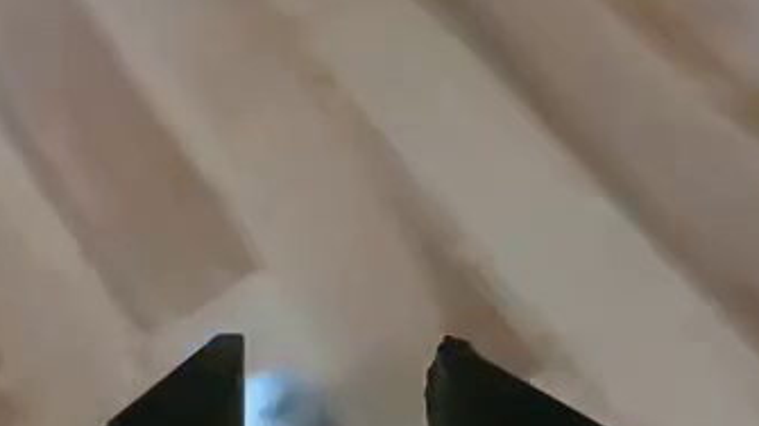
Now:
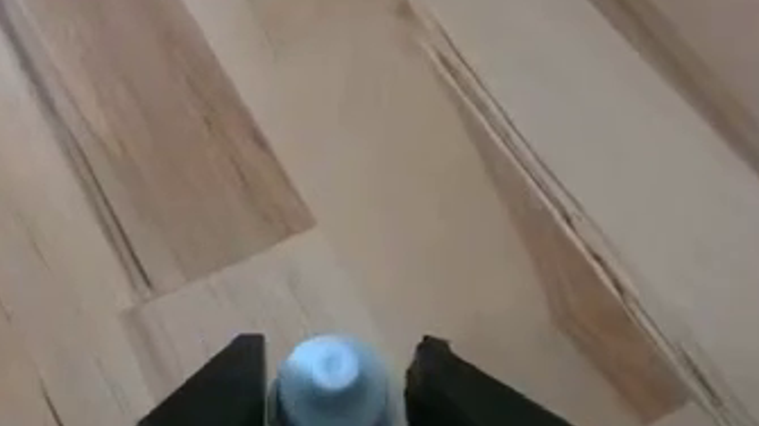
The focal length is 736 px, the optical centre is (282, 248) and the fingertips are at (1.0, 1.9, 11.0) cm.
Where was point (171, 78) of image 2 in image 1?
[144, 156]
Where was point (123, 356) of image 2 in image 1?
[134, 384]
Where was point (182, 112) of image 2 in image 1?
[155, 185]
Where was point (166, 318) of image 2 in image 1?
[161, 352]
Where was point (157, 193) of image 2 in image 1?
[144, 255]
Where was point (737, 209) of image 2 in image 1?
[579, 215]
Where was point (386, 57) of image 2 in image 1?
[310, 119]
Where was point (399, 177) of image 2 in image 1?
[325, 221]
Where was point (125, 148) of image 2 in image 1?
[116, 221]
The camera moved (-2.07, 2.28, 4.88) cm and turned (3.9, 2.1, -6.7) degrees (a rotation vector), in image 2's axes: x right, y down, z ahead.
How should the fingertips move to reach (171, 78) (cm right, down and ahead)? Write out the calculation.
In image 1: (144, 156)
Lens distortion: small
Without the rotation = (144, 156) rotated by (-3.9, -2.1, 6.7) degrees = (126, 189)
Parallax in y = 189 − 78 = 111 px
Pixels from centre = 189 − 248 = -59 px
Depth = (focal length × move down − pixels from centre × move ahead) / parallax = (736 × 2.28 − (-59) × 4.88) / 111 = (1678.08 − (-287.92)) / 111 = 1966 / 111 = 17.7 cm
Right of the camera = (x − centre x) × depth / focal length = (171 − 282) × 17.7 / 736 = -2.7 cm
Down from the camera = (y − centre y) × depth / focal length = (78 − 248) × 17.7 / 736 = -4.1 cm
Offset = (right, down, depth) − fingertips = (-2.7, -4.1, 17.7) − (1.0, 1.9, 11.0) = (-3.7, -6.0, 6.7) cm
Would closing now pinch that exact spot? no
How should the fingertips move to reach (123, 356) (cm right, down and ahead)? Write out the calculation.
In image 1: (134, 384)
Lens distortion: small
Without the rotation = (134, 384) rotated by (-3.9, -2.1, 6.7) degrees = (85, 417)
Parallax in y = 417 − 356 = 61 px
Pixels from centre = 417 − 248 = 169 px
Depth = (focal length × move down − pixels from centre × move ahead) / parallax = (736 × 2.28 − 169 × 4.88) / 61 = (1678.08 − 824.72) / 61 = 853.36 / 61 = 14.0 cm
Right of the camera = (x − centre x) × depth / focal length = (123 − 282) × 14.0 / 736 = -3.0 cm
Down from the camera = (y − centre y) × depth / focal length = (356 − 248) × 14.0 / 736 = 2.1 cm
Offset = (right, down, depth) − fingertips = (-3.0, 2.1, 14.0) − (1.0, 1.9, 11.0) = (-4.0, 0.2, 3.0) cm
Would closing now pinch that exact spot? no
